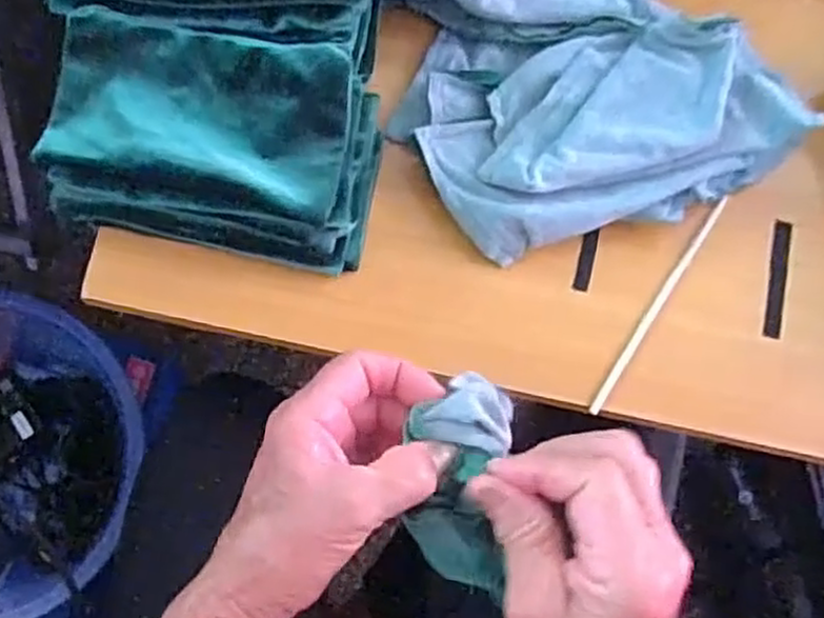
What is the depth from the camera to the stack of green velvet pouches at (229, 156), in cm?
43.7
